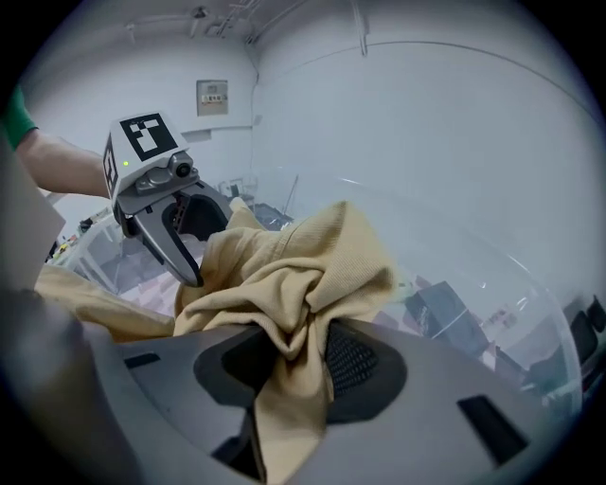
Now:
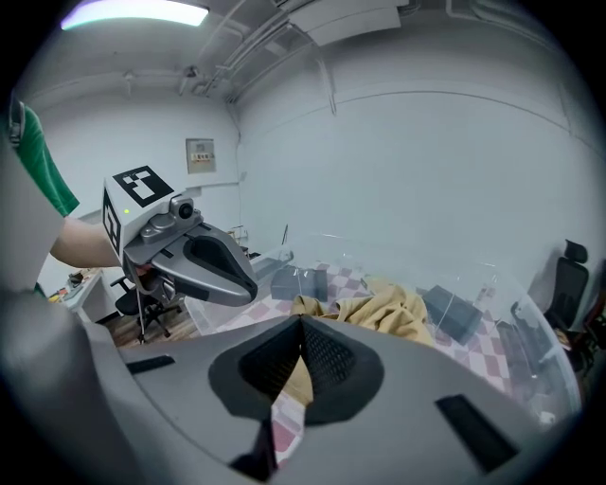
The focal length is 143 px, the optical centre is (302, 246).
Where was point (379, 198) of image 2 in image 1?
[404, 159]
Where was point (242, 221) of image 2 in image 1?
[253, 167]
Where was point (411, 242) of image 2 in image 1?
[431, 222]
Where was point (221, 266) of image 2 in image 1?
moved
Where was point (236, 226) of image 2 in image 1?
[245, 173]
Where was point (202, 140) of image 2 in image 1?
[214, 82]
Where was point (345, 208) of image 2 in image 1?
[362, 165]
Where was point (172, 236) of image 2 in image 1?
moved
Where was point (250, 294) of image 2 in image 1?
moved
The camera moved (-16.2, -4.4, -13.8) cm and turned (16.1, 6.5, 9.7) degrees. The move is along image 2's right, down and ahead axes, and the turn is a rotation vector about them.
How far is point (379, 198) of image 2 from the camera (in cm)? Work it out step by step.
Match in image 1: (404, 159)
Lens distortion: too large to triangulate
Depth by eye ≈ 121.3 cm
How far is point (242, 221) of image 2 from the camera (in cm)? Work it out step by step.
Match in image 1: (253, 167)
Lens distortion: too large to triangulate
Depth by eye ≈ 259.8 cm
